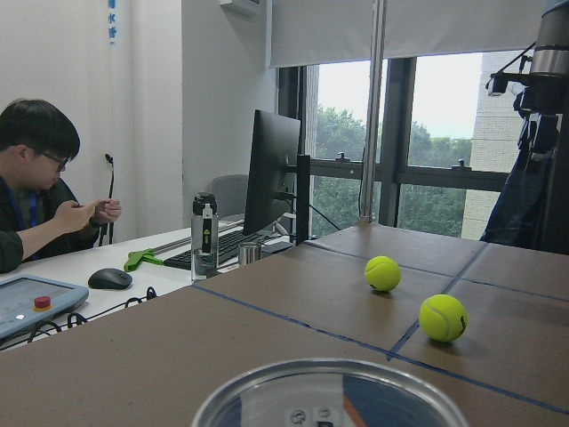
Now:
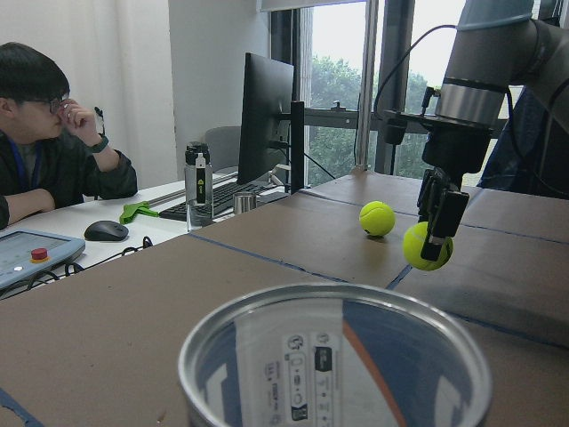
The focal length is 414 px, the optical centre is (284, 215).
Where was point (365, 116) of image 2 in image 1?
[370, 169]
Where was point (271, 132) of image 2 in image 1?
[277, 183]
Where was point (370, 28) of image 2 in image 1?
[374, 87]
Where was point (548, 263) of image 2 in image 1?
[557, 324]
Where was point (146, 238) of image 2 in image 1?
[150, 289]
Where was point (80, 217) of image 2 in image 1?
[85, 264]
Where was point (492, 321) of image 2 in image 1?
[502, 386]
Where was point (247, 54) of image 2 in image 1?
[256, 111]
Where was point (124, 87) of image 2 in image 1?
[136, 136]
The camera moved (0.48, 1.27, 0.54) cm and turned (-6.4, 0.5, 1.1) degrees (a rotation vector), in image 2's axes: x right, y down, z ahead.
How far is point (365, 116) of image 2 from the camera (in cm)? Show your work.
Same point in image 1: (370, 169)
Lens distortion: small
Corrected for the turn = (370, 169) rotated by (6.4, -0.5, -1.1) degrees = (366, 120)
Shift in y = 120 - 116 = 4 px, too small to triangulate
Depth by eye ≈ 132.9 cm
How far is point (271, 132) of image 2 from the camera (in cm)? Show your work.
Same point in image 1: (277, 183)
Lens distortion: small
Corrected for the turn = (277, 183) rotated by (6.4, -0.5, -1.1) degrees = (272, 136)
Shift in y = 136 - 132 = 4 px, too small to triangulate
Depth by eye ≈ 120.1 cm
